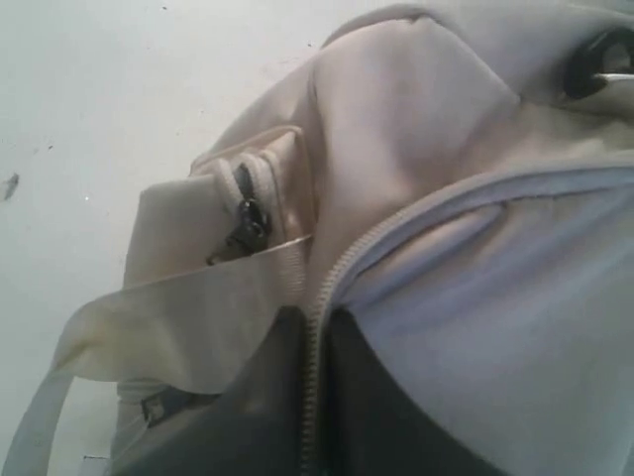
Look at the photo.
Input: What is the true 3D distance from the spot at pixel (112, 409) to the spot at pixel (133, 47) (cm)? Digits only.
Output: 21.2
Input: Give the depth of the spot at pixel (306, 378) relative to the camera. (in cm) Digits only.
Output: 9.6
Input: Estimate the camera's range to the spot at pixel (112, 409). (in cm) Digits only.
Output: 23.5
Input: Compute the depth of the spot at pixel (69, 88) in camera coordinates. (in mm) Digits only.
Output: 290
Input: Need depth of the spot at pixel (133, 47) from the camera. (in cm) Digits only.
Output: 30.9
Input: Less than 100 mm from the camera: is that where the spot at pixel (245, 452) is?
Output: yes
